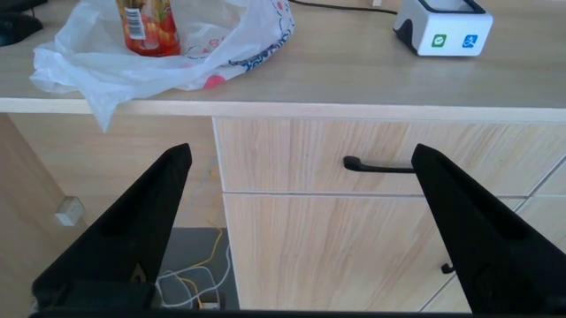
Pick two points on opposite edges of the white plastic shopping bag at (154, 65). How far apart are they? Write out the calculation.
True size ~ 23.7 cm
Endpoints: (34, 65), (256, 65)
Size in pixels = 256 - 34 = 222 px
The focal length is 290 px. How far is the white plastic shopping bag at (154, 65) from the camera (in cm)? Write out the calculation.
Distance from the camera = focal length * true size / size in pixels = 290 * 23.7 / 222 = 31.0 cm
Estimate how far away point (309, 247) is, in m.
0.536
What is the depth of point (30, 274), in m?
1.004
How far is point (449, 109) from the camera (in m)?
0.337
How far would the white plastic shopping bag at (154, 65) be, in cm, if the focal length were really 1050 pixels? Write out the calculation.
Distance from the camera = focal length * true size / size in pixels = 1050 * 23.7 / 222 = 112.1 cm
